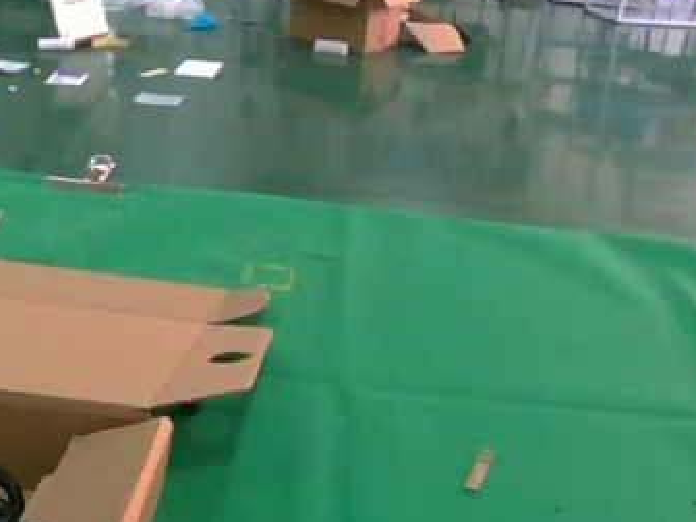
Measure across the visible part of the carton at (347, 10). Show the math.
True size ≈ 57.1 cm
Endpoints: (291, 5), (400, 15)
Size in pixels = √((400 − 291)² + (15 − 5)²) = 109 px
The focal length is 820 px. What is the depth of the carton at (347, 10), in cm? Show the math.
Distance = focal length × true size ÷ size in pixels = 820 × 57.1 ÷ 109 = 429.6 cm
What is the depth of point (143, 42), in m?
4.032
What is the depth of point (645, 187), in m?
2.838
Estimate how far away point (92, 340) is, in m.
0.482
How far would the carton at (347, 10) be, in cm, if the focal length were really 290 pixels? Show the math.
Distance = focal length × true size ÷ size in pixels = 290 × 57.1 ÷ 109 = 151.9 cm
